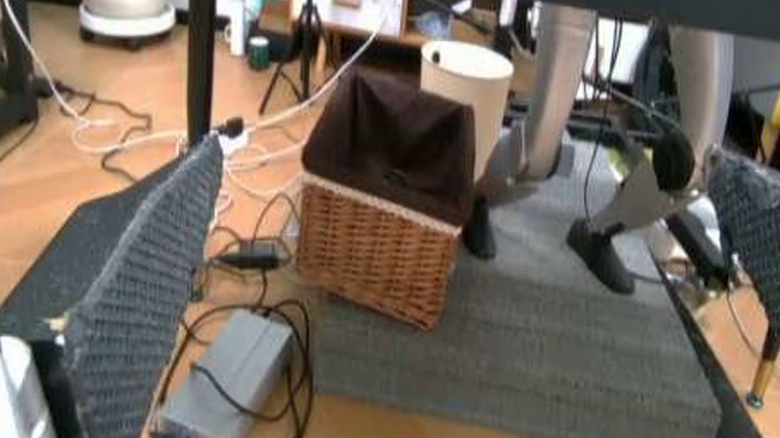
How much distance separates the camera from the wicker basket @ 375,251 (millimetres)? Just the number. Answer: 1045
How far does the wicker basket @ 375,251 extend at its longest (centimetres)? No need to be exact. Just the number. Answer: 28
